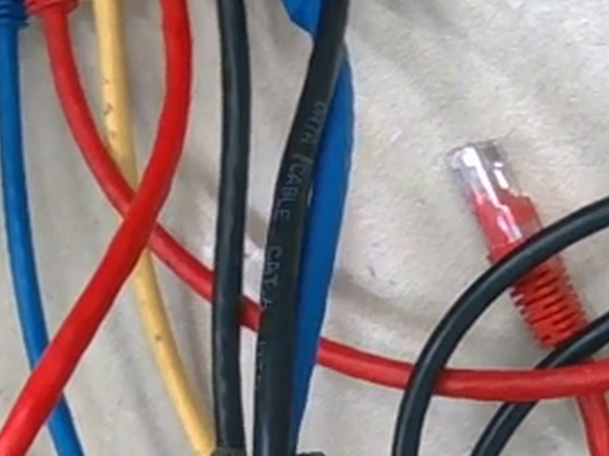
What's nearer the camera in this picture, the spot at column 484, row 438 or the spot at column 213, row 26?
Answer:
The spot at column 484, row 438 sits closer.
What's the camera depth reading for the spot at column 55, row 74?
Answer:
Close to 23.5 centimeters.
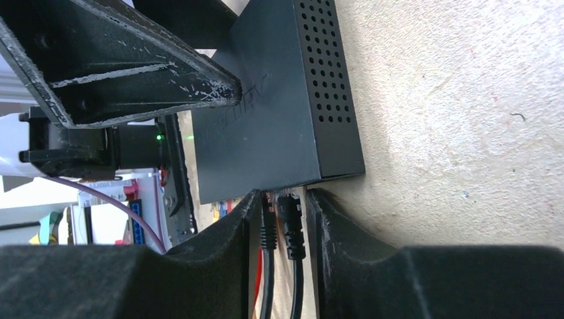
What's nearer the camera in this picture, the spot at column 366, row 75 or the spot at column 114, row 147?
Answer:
The spot at column 366, row 75 sits closer.
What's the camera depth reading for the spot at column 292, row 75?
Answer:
Close to 12.2 centimeters.
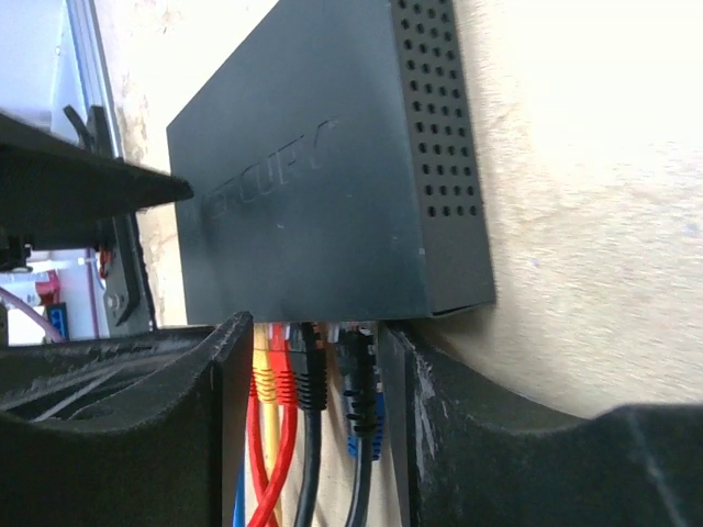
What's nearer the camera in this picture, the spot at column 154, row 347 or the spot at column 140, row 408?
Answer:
The spot at column 140, row 408 sits closer.
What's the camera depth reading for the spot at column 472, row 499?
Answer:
Close to 6.5 centimeters.
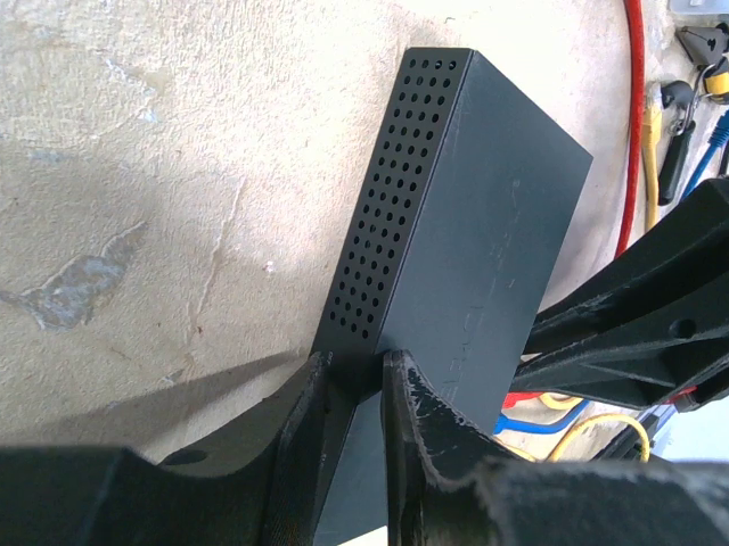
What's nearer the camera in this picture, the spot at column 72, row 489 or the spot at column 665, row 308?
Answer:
The spot at column 72, row 489 sits closer.
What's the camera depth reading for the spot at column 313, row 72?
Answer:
Close to 12.8 centimeters.
